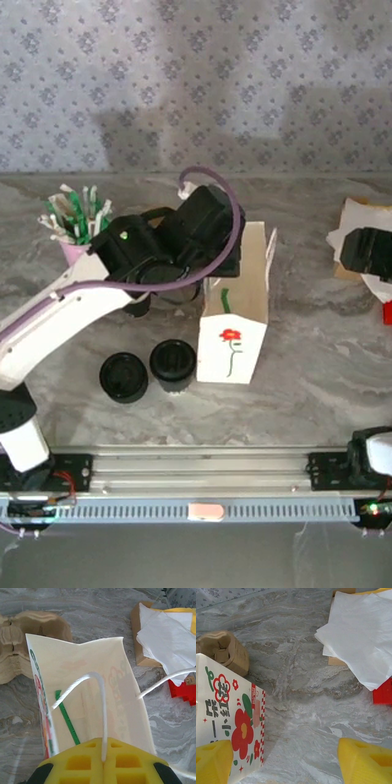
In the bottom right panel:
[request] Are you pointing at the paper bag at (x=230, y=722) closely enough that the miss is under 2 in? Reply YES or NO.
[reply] NO.
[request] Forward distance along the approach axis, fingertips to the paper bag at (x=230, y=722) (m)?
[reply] 0.160
